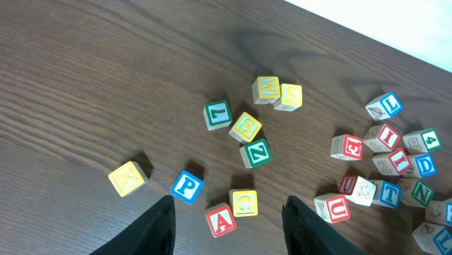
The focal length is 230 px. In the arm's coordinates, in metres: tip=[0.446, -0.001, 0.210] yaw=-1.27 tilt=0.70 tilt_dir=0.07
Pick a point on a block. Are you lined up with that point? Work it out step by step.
Block: at (128, 177)
Going straight down, the gripper lands at: (197, 189)
Error right in the image ≈ -0.081 m
Error up in the image ≈ 0.013 m
Image right, in the arm's axes = (cos(yaw), sin(yaw)) = (cos(-1.27), sin(-1.27)) = (0.296, -0.955)
Image up, in the arm's axes = (-sin(yaw), cos(yaw)) = (0.955, 0.296)
Move = error right × image right + error up × image up = -0.081 × (0.296, -0.955) + 0.013 × (0.955, 0.296) = (-0.012, 0.081) m
Goal = tip + move = (0.446, -0.001) + (-0.012, 0.081) = (0.434, 0.080) m
Distance to move = √((-0.012)² + 0.081²) = 0.082 m
Lined up (within 0.02 m)? 0.082 ≥ 0.02, so no
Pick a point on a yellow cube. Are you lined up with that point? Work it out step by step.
Yellow cube: at (247, 127)
Going straight down, the gripper lands at: (197, 189)
Error right in the image ≈ 0.061 m
Error up in the image ≈ 0.078 m
Image right, in the arm's axes = (cos(yaw), sin(yaw)) = (cos(-1.27), sin(-1.27)) = (0.296, -0.955)
Image up, in the arm's axes = (-sin(yaw), cos(yaw)) = (0.955, 0.296)
Move = error right × image right + error up × image up = 0.061 × (0.296, -0.955) + 0.078 × (0.955, 0.296) = (0.093, -0.035) m
Goal = tip + move = (0.446, -0.001) + (0.093, -0.035) = (0.539, -0.036) m
Distance to move = √(0.093² + (-0.035)²) = 0.099 m
Lined up (within 0.02 m)? 0.099 ≥ 0.02, so no
